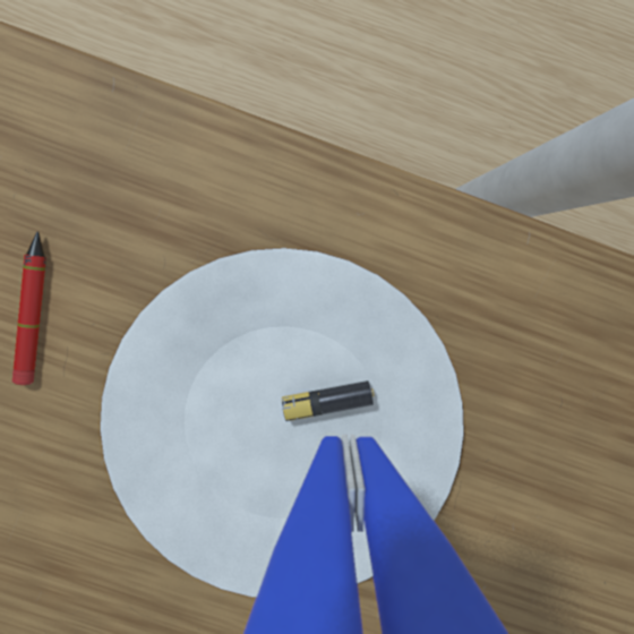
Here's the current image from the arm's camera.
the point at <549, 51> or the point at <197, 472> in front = the point at <197, 472>
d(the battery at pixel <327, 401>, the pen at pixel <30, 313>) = 17.1 cm
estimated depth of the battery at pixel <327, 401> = 26.5 cm
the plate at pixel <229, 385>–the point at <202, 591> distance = 13.2 cm
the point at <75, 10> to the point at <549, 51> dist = 102.0 cm
